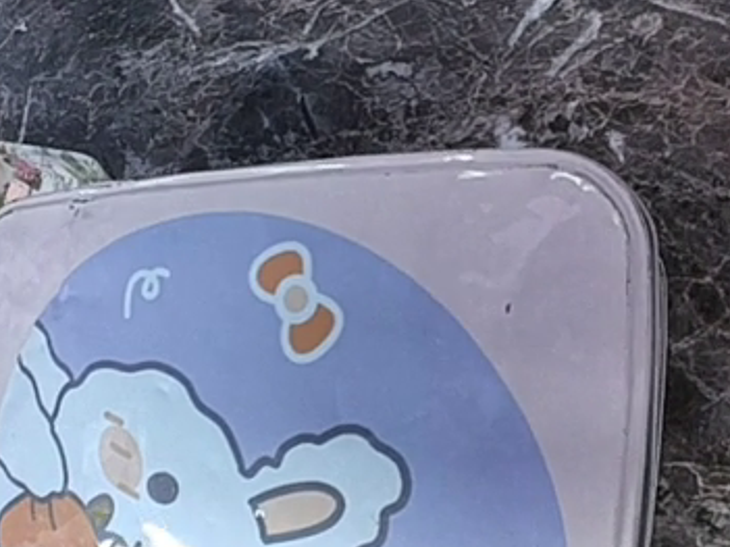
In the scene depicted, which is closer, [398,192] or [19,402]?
[398,192]

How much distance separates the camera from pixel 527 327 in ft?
0.397

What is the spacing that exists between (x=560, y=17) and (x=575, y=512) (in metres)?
0.141

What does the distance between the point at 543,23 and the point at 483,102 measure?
30 millimetres

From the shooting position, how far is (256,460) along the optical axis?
14.1 cm

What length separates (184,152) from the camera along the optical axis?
25.5cm

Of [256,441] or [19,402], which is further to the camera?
[19,402]

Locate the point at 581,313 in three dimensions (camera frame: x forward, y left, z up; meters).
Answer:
(0.117, -0.037, -0.006)

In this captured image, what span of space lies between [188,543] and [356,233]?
0.255 ft

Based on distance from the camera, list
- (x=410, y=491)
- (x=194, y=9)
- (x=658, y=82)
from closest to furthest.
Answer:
(x=410, y=491) < (x=658, y=82) < (x=194, y=9)

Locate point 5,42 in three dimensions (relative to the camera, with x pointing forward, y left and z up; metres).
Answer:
(0.324, 0.183, 0.123)

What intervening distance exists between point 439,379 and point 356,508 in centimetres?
3.0

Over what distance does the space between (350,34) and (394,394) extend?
14.0cm

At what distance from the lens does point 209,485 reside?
0.145 metres

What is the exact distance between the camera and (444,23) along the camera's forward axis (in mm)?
211

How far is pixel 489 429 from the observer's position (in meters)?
0.122

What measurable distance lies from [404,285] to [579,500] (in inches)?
1.97

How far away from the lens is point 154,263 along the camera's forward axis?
160mm

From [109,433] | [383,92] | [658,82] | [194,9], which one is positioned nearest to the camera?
[109,433]

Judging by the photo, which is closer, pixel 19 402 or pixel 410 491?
pixel 410 491

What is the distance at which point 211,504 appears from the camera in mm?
145

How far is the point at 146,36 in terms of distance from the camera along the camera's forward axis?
0.892 ft

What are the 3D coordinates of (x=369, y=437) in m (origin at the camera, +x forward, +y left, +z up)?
(0.131, -0.001, -0.031)
